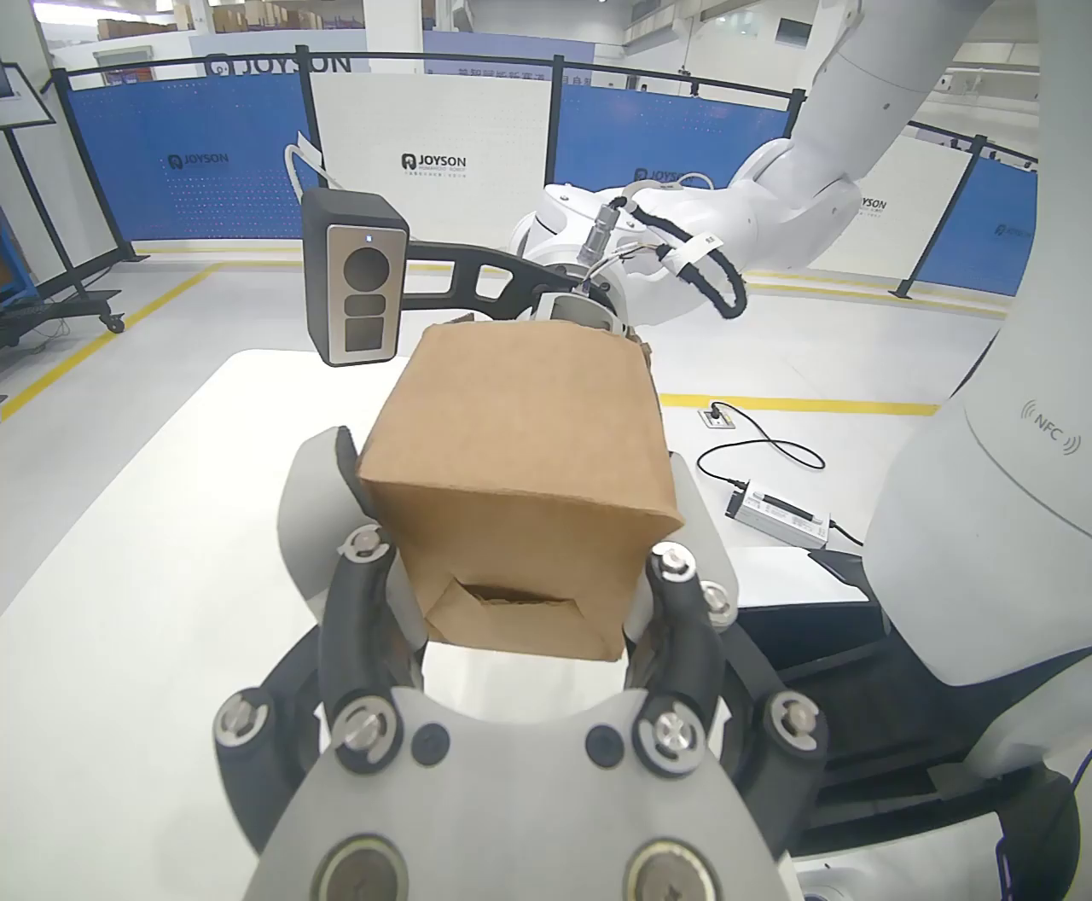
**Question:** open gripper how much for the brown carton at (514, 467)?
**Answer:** Best guess: 7.5 cm.

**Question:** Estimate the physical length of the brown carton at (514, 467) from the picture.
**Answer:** Estimated 10.7 cm.

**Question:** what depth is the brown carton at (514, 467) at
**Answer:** Looks like 9.7 cm.

